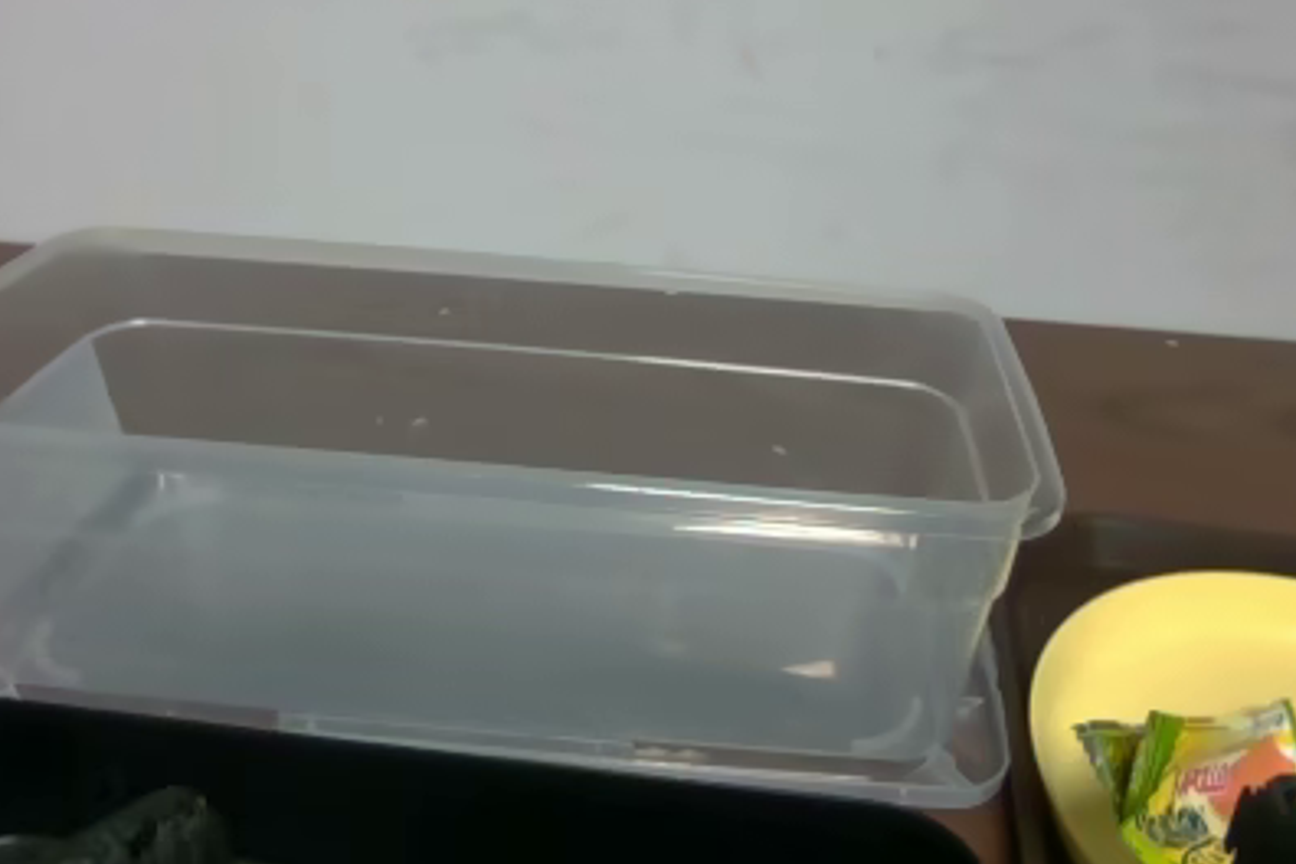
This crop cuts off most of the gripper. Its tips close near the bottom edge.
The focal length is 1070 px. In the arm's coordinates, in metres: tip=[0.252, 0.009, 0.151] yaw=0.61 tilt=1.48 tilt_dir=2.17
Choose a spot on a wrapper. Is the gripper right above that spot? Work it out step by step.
Wrapper: at (1192, 800)
Spot straight below the gripper: below the picture
Offset right in the picture: about 0.131 m
Offset up in the picture: about 0.122 m
Picture right, in the arm's axes = (cos(yaw), sin(yaw)) = (cos(0.61), sin(0.61)) = (0.820, 0.573)
Picture up, in the arm's axes = (-sin(yaw), cos(yaw)) = (-0.573, 0.820)
Move = offset right * picture right + offset up * picture up = 0.131 * (0.820, 0.573) + 0.122 * (-0.573, 0.820) = (0.038, 0.175) m
Goal = tip + move = (0.252, 0.009) + (0.038, 0.175) = (0.290, 0.184) m
Distance to move = sqrt(0.038^2 + 0.175^2) = 0.179 m
Lined up (within 0.02 m)? 0.179 >= 0.02, so no
